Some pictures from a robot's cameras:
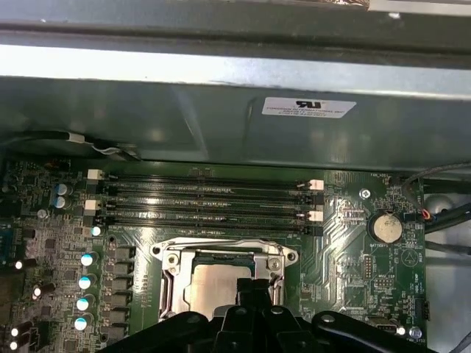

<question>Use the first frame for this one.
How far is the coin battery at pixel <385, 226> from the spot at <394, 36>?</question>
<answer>approximately 16.9 cm</answer>
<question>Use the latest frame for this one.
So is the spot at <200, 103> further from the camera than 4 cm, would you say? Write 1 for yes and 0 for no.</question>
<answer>1</answer>
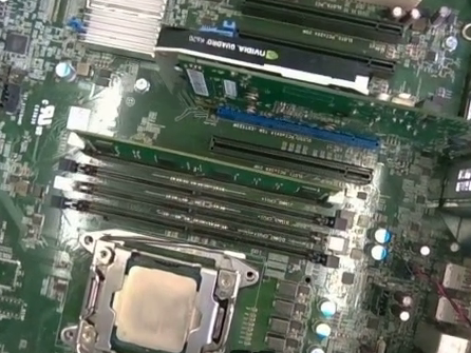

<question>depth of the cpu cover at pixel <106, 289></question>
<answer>approximately 22.7 cm</answer>
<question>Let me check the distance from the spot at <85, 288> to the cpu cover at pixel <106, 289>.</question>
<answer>approximately 1.3 cm</answer>
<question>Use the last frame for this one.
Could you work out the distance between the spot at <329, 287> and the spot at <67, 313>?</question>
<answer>approximately 15.0 cm</answer>
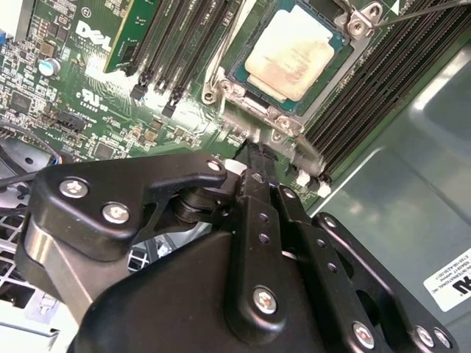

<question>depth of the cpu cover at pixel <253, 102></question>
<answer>approximately 18.9 cm</answer>
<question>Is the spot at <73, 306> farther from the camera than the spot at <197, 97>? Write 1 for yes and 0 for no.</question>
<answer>0</answer>
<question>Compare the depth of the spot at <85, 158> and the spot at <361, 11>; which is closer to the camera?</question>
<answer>the spot at <361, 11></answer>
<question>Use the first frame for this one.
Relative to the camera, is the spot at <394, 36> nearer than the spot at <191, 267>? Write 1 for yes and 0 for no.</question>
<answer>1</answer>
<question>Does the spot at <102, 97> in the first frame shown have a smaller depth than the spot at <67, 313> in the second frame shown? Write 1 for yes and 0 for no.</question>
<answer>1</answer>
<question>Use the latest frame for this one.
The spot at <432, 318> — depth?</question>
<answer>approximately 8.7 cm</answer>
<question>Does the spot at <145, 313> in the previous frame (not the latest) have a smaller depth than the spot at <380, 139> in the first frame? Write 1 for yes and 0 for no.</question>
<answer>0</answer>
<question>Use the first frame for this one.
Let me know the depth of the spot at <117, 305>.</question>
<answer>approximately 19.3 cm</answer>
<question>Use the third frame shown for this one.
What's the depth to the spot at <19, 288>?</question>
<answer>approximately 19.2 cm</answer>
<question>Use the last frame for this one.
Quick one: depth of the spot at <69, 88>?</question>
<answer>approximately 18.4 cm</answer>
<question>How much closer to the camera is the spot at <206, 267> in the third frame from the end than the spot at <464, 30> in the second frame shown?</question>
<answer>4.6 cm</answer>
